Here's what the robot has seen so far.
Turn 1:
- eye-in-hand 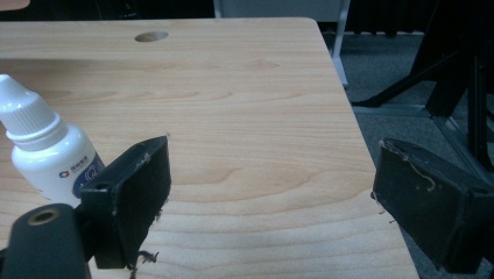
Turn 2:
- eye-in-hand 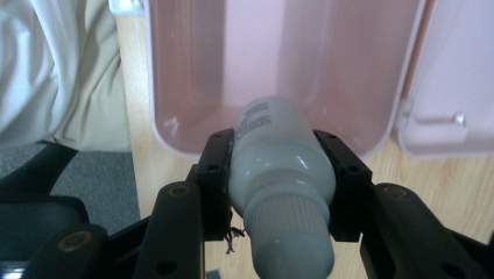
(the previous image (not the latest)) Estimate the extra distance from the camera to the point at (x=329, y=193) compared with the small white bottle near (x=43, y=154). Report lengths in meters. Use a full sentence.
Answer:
The point at (x=329, y=193) is farther from the camera than the small white bottle near (x=43, y=154) by 0.043 meters.
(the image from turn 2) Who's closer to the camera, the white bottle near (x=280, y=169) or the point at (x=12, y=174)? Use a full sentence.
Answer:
The nearer to the camera, of the white bottle near (x=280, y=169) and the point at (x=12, y=174), is the white bottle near (x=280, y=169).
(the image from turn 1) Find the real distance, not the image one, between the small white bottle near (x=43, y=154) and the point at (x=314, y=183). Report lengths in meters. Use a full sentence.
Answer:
The segment joining the small white bottle near (x=43, y=154) and the point at (x=314, y=183) has a length of 0.141 meters.
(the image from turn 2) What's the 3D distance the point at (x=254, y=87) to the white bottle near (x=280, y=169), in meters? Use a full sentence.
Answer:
Between the point at (x=254, y=87) and the white bottle near (x=280, y=169), the distance is 0.215 meters.
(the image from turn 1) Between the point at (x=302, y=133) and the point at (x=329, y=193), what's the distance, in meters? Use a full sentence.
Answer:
The actual distance between the point at (x=302, y=133) and the point at (x=329, y=193) is close to 0.057 meters.
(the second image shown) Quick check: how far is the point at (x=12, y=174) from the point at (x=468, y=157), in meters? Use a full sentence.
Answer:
Measured in 3D, the distance from the point at (x=12, y=174) to the point at (x=468, y=157) is 0.677 meters.
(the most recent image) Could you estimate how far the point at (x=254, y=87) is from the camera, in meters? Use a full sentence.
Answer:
Measured from the camera, the point at (x=254, y=87) is 0.278 meters away.
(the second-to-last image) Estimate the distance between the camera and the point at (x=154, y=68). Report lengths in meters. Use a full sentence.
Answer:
The point at (x=154, y=68) sits 0.292 meters from the camera.
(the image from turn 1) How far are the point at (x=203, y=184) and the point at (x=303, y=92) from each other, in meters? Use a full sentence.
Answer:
The Euclidean distance from the point at (x=203, y=184) to the point at (x=303, y=92) measures 0.135 meters.
